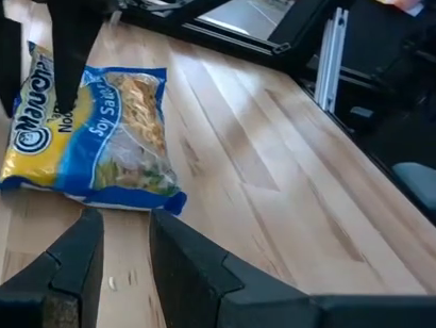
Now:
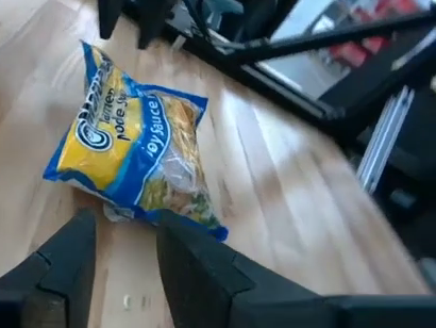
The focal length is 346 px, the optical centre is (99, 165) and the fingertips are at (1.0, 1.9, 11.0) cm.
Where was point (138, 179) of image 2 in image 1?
[86, 166]
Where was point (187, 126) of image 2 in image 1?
[143, 100]
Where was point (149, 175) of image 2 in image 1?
[97, 159]
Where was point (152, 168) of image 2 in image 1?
[99, 152]
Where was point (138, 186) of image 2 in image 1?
[89, 173]
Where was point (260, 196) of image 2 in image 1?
[225, 146]
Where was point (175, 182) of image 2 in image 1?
[125, 160]
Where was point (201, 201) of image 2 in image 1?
[155, 172]
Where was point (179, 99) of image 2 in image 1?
[131, 75]
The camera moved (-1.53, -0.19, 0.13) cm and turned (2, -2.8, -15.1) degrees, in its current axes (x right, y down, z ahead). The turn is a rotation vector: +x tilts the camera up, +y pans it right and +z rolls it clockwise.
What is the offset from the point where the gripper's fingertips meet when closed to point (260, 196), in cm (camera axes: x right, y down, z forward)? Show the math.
In image 1: (225, 146)
Lens distortion: small
With the camera's turn undone = (225, 146) rotated by (-2, 2.8, 15.1) degrees = (243, 194)
Parallax in x = 243 - 260 = -17 px
Pixels from centre = 243 - 99 = 144 px
Depth = (focal length · move right - pixels from centre · move ahead) / parallax = (346 · (-1.53) - 144 · 0.13) / (-17) = (-529.38 - 18.72) / (-17) = -548.1 / (-17) = 32.2 cm
Right of the camera = (x - centre x) · depth / focal length = (260 - 99) · 32.2 / 346 = 15.0 cm
Down from the camera = (y - centre y) · depth / focal length = (196 - 165) · 32.2 / 346 = 2.9 cm
From the fingertips = (right, down, depth) - fingertips = (15.0, 2.9, 32.2) - (1.0, 1.9, 11.0) = (14.0, 1.0, 21.2) cm
Between the fingers? no
